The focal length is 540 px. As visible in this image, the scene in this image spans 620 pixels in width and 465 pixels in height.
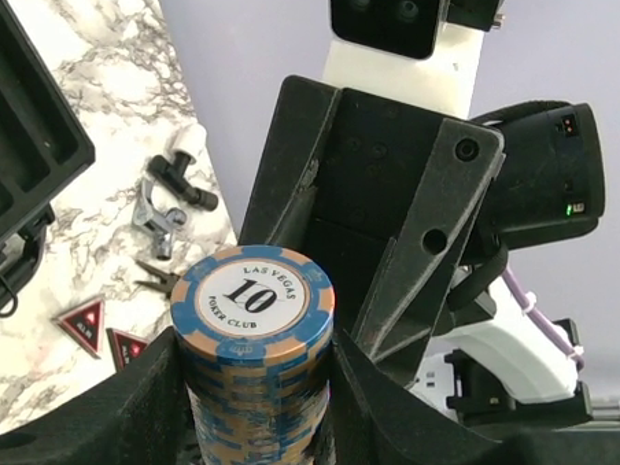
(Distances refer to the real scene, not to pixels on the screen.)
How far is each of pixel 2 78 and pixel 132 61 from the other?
0.279 meters

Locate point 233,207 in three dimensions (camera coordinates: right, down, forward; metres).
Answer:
(-0.128, -0.040, 0.900)

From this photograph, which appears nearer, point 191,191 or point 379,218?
point 379,218

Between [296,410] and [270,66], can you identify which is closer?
[296,410]

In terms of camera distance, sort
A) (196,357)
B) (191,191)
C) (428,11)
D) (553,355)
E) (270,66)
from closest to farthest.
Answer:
1. (196,357)
2. (428,11)
3. (553,355)
4. (191,191)
5. (270,66)

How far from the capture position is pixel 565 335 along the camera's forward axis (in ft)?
1.516

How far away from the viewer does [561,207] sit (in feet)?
0.848

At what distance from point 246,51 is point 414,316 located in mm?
683

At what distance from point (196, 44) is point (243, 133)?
147mm

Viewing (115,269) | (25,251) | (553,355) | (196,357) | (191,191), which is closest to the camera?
(196,357)

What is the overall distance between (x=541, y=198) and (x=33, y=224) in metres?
0.396

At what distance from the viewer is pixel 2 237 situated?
41.2 centimetres

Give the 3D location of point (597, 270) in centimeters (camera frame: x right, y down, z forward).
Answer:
(41.0, 5.6, 78.4)

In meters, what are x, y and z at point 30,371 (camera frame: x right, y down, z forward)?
(-0.259, 0.128, 0.476)

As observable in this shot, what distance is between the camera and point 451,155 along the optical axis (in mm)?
188

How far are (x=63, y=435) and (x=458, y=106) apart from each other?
18.3 centimetres

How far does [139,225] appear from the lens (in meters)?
0.649

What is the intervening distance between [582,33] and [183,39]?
0.542m

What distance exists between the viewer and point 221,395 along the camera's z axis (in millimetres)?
126

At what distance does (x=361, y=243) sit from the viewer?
0.705 ft

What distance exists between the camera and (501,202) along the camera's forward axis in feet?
0.870

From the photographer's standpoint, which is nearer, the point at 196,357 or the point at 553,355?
the point at 196,357

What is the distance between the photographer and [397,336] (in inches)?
7.67
